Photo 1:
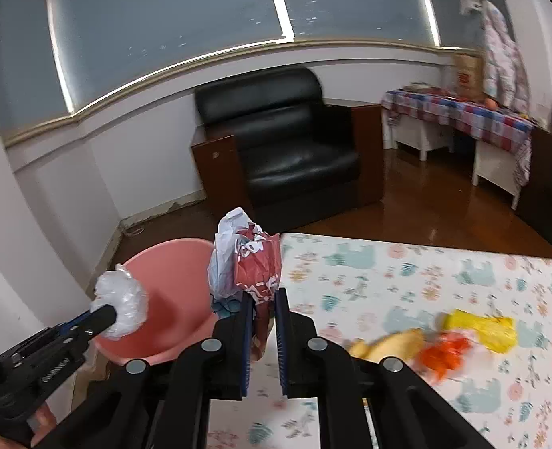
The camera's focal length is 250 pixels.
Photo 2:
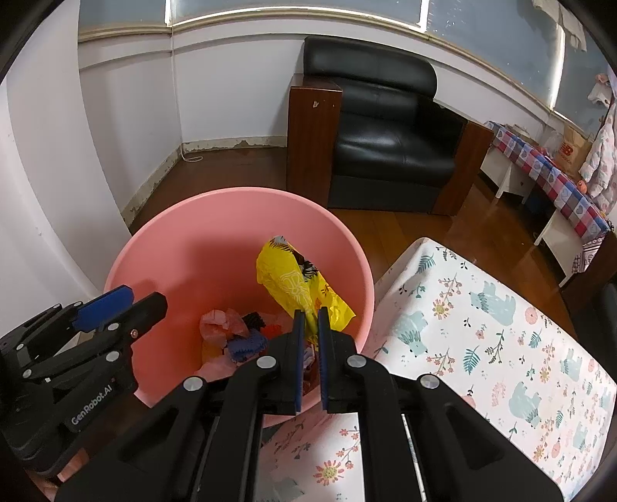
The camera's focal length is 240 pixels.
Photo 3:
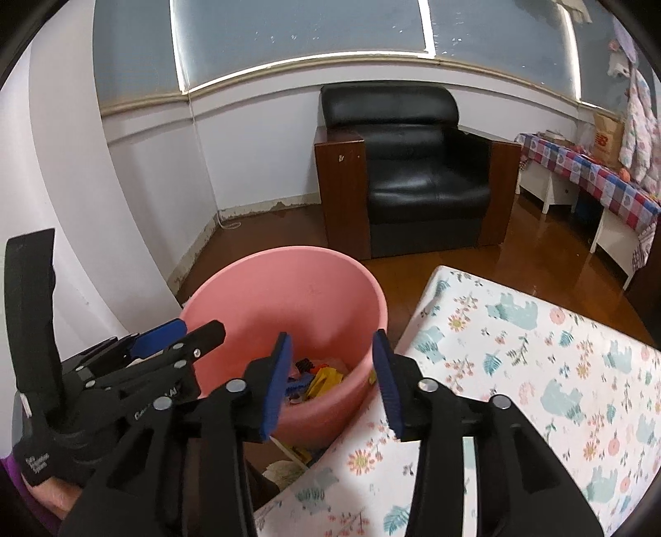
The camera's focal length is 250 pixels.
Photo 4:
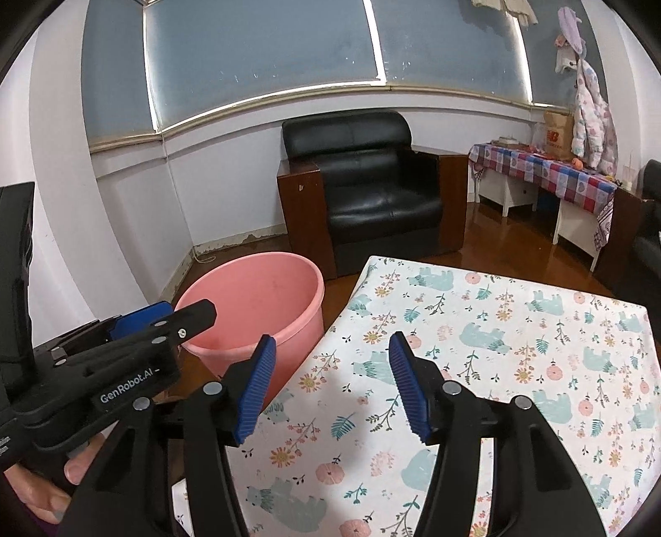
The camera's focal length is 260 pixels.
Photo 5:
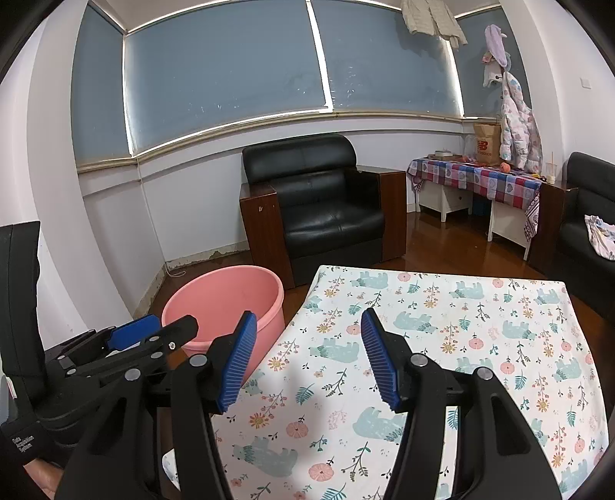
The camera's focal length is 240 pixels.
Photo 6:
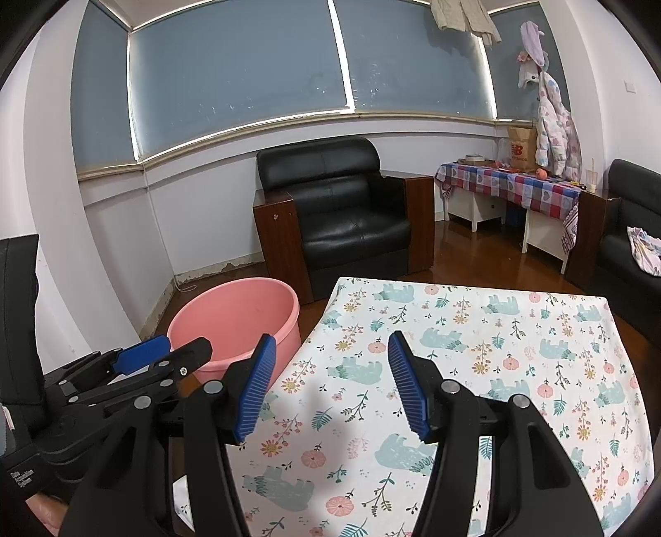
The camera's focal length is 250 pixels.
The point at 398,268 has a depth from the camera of 134.5cm.
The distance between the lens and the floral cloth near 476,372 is 25.0cm.
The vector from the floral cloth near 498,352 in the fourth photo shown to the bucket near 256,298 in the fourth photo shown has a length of 39.7cm.
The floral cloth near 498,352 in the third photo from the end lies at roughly 23.1cm from the camera.
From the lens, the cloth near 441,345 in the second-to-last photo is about 26.3cm away.
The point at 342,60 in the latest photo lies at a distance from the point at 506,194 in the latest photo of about 151.4cm.
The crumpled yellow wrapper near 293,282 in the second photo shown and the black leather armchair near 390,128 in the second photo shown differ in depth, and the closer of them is the crumpled yellow wrapper.
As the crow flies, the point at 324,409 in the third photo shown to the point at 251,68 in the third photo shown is 171.3cm.
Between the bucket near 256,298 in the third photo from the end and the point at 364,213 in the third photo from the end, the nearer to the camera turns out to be the bucket near 256,298 in the third photo from the end.
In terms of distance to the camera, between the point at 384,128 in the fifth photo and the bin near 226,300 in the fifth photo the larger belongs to the point at 384,128 in the fifth photo.
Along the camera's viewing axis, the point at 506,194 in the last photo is 138.5cm out.
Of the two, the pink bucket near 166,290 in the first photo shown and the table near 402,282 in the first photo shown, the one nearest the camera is the table.
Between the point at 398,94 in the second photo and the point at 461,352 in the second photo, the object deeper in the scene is the point at 398,94 in the second photo.
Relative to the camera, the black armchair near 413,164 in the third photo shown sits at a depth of 113.5cm.
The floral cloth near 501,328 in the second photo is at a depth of 18.0cm.
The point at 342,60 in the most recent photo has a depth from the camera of 138.5cm.
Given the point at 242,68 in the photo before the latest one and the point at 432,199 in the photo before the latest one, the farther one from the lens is the point at 432,199 in the photo before the latest one.
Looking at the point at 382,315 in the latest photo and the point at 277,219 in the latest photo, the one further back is the point at 277,219 in the latest photo.
